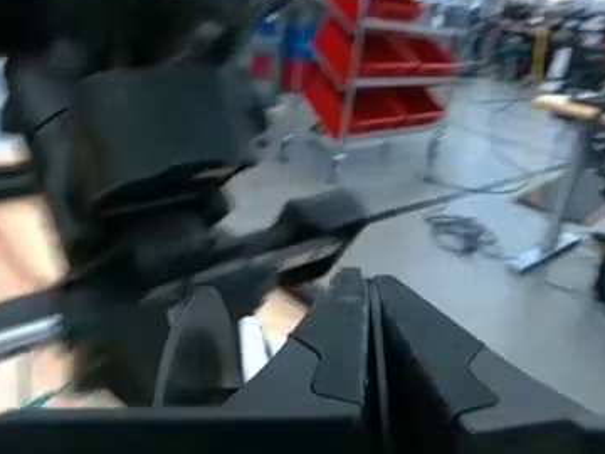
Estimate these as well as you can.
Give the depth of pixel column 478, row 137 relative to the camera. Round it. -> 4.6 m
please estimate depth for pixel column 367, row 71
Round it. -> 3.1 m
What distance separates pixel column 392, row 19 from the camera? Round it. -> 3.1 m
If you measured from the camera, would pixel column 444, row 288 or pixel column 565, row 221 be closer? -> pixel column 444, row 288
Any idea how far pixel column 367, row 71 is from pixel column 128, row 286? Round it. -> 3.1 m
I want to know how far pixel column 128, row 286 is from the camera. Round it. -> 0.2 m
